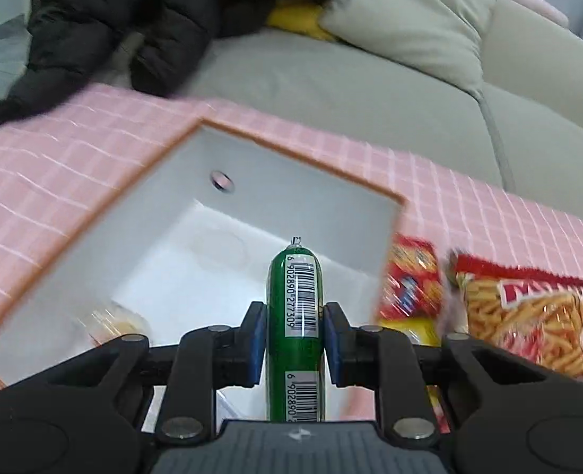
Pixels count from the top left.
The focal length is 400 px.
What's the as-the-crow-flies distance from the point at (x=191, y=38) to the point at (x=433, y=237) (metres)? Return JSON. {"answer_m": 0.493}
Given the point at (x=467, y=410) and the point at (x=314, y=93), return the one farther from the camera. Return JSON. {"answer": "point at (x=314, y=93)"}
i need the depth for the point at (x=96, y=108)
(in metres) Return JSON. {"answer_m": 0.542}
